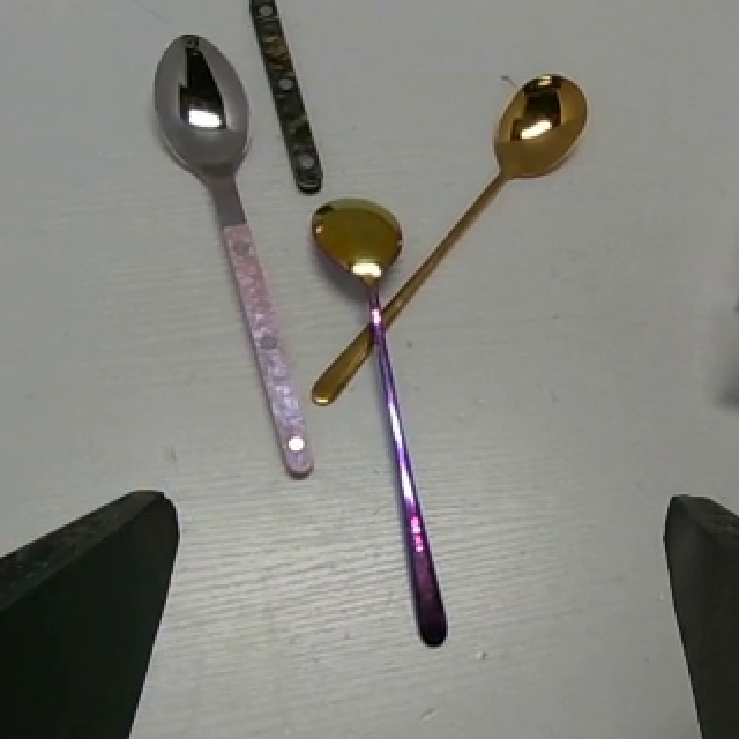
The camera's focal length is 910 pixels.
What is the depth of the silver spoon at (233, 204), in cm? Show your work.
Actual span ≈ 18.1 cm
Edge pixels: (178, 37), (302, 410)
Span in the image = √((302 − 178)² + (410 − 37)²) = 393 px
Depth = focal length × actual span ÷ span in the image = 910 × 18.1 ÷ 393 = 41.9 cm
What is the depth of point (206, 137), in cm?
40.6
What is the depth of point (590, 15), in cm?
50.1
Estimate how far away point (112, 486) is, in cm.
35.8
